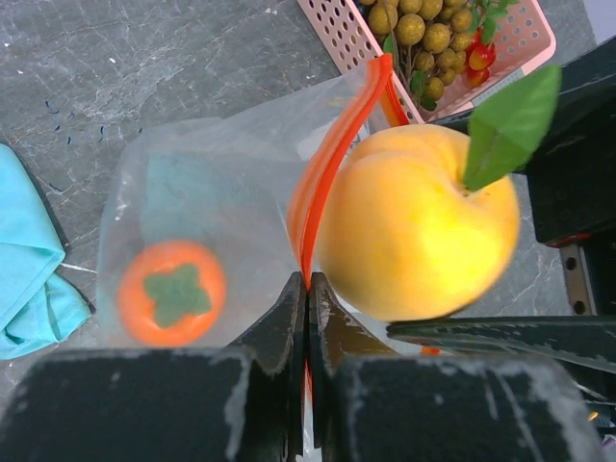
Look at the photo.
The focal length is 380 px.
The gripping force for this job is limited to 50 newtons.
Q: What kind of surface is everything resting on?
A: Everything is resting on a grey, mottled surface.
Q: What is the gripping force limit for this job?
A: The gripping force limit is 50 newtons.
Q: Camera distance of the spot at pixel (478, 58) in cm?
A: 41.4
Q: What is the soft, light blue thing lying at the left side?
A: It looks like a folded piece of cloth.
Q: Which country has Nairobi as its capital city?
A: Nairobi is the capital city of Kenya.
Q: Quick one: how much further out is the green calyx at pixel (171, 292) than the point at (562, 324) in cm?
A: 20.7
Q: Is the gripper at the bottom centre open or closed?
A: It looks closed.
